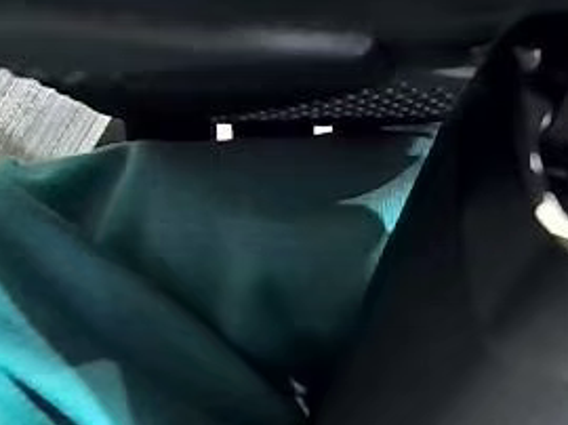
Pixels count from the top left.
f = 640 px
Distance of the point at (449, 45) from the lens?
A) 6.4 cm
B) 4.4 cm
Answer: A
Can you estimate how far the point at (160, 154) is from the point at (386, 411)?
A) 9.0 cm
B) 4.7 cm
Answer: B
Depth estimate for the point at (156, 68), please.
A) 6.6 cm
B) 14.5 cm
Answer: A
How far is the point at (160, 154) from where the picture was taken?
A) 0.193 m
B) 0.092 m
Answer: B
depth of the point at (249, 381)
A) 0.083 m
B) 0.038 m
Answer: A
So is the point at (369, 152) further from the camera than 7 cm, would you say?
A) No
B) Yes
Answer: B
